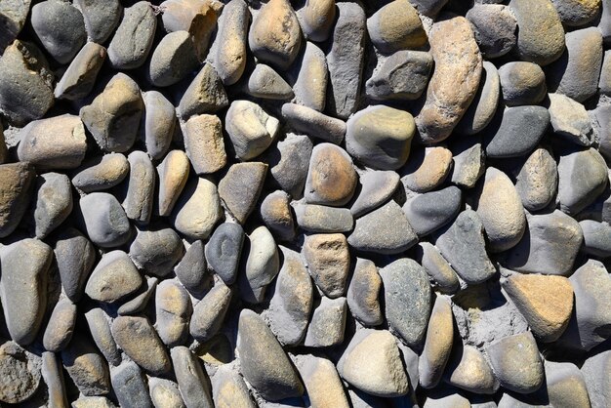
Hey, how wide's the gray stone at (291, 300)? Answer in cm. Probably around 6.4 cm.
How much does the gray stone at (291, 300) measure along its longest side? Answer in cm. I'd say 14.6 cm.
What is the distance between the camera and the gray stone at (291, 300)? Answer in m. 1.509 m or so.
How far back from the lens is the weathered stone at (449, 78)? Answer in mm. Roughly 1477 mm.
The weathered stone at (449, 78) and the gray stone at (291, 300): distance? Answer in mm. ~418 mm
